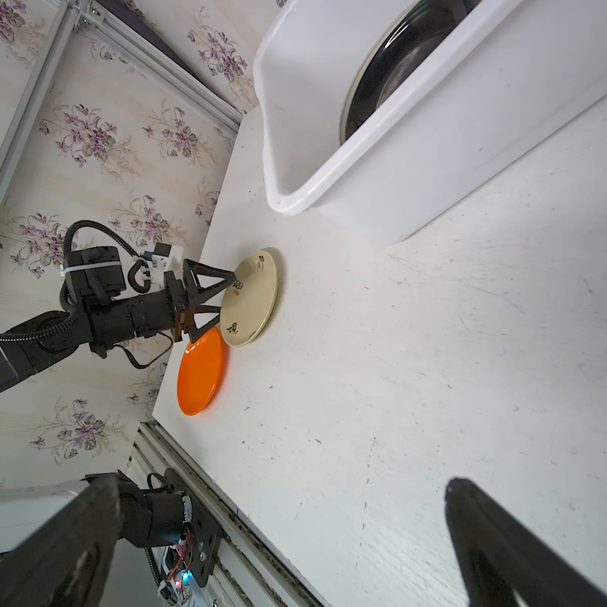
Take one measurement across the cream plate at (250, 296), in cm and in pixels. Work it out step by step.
Physical size ≈ 15.3 cm
Edges: (233, 346), (265, 251)
Size in pixels = √((265 - 233)² + (346 - 251)²) = 100 px
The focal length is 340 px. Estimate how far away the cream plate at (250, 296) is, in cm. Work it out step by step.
Depth = focal length · physical size / size in pixels = 340 · 15.3 / 100 = 52.0 cm
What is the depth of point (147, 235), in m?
0.791
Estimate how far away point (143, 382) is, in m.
0.797
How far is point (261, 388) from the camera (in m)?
0.474
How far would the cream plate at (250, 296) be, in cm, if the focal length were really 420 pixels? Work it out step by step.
Depth = focal length · physical size / size in pixels = 420 · 15.3 / 100 = 64.3 cm
